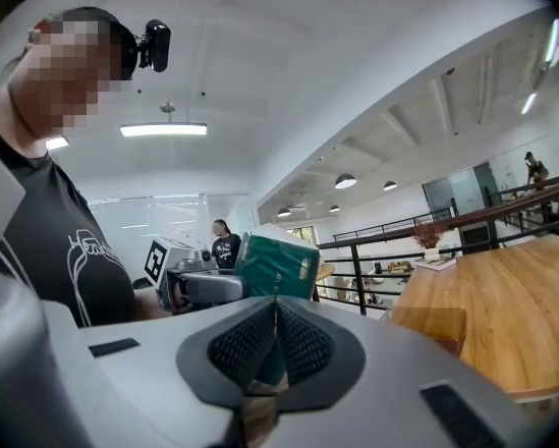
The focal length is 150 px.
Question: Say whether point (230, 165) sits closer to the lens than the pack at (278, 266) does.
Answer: no

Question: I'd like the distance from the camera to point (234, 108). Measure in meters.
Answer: approximately 2.454 meters

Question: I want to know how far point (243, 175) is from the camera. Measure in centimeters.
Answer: approximately 353.6 centimeters

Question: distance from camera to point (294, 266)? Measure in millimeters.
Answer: approximately 148 millimeters

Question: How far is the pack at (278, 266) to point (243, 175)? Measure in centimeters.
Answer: approximately 369.7 centimeters

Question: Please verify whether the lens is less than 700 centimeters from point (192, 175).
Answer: yes

